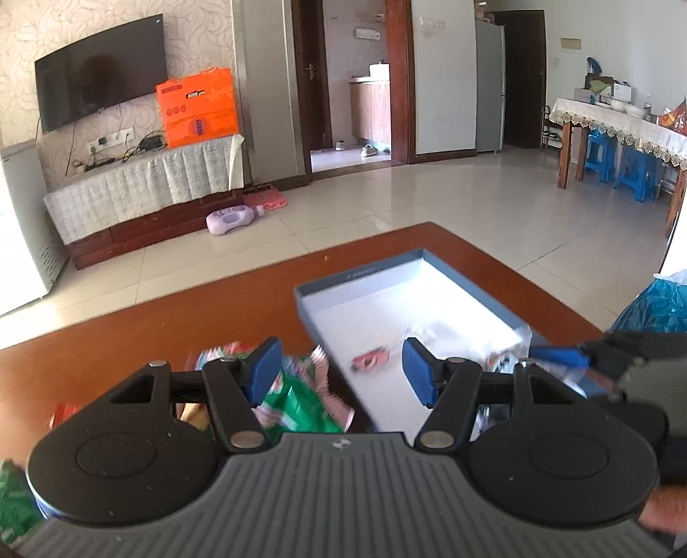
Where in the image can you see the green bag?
(300, 404)

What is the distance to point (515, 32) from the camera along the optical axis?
3.018 metres

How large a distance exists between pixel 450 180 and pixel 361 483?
2418 mm

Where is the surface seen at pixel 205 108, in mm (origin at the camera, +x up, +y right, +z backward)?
(816, -717, -1397)

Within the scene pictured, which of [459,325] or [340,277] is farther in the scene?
[340,277]

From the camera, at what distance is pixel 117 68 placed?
1.265 metres

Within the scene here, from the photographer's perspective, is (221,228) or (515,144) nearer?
(221,228)

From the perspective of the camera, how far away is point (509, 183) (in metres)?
2.158

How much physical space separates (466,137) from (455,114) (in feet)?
0.956

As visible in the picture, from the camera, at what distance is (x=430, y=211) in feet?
5.683

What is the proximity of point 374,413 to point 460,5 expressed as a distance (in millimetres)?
3295

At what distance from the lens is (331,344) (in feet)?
1.012

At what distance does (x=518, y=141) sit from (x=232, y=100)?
375.4 cm

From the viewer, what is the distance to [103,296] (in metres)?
1.189

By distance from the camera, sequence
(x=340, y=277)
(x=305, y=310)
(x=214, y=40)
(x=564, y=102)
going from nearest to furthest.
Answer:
1. (x=305, y=310)
2. (x=340, y=277)
3. (x=214, y=40)
4. (x=564, y=102)

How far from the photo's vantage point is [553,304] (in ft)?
1.108

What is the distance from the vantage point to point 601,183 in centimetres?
232.4

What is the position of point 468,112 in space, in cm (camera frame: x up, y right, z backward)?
(149.3, 120.4, -268.1)
